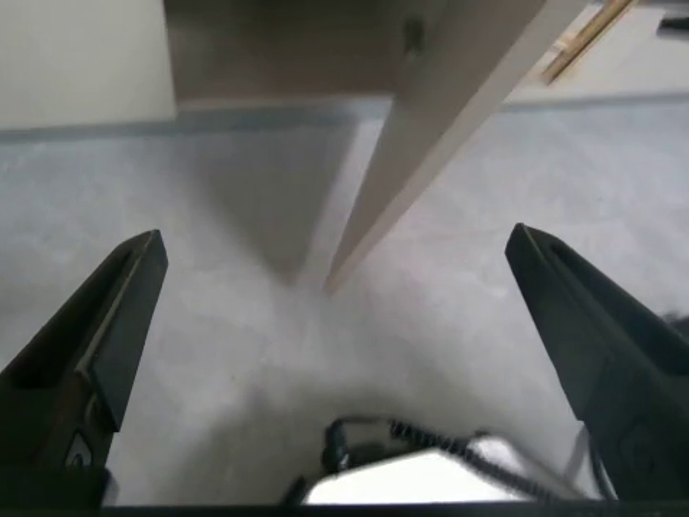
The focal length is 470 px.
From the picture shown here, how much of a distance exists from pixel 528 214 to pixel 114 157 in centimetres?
76.9

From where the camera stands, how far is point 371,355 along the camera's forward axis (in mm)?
789

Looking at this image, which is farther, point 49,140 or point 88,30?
point 49,140

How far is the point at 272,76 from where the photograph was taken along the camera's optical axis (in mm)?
759

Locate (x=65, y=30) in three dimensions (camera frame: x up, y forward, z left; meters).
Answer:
(0.250, 0.486, 0.306)

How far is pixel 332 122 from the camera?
0.87 m

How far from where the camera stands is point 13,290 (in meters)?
0.65

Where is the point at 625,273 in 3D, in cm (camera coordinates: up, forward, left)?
(-3.0, 96.6, -55.0)

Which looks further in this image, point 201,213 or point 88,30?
point 201,213

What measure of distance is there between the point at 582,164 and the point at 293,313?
2.280ft

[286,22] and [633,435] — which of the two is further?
[286,22]

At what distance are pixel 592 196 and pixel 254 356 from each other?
2.494ft

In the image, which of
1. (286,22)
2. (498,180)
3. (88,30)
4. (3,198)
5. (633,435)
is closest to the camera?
(633,435)

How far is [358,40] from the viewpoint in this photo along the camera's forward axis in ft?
2.70

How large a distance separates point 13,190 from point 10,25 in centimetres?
30.8

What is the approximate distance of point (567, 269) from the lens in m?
0.12

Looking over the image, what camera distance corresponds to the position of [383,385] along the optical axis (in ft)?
2.57

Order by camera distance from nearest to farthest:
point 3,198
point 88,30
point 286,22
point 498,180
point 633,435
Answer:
1. point 633,435
2. point 88,30
3. point 3,198
4. point 286,22
5. point 498,180

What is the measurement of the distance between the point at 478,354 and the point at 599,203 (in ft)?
1.42

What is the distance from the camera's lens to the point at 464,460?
534mm

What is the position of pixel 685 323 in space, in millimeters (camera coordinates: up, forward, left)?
(-123, 929, -639)

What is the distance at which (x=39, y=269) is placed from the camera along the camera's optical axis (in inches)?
26.30

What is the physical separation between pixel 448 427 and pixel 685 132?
0.89 metres
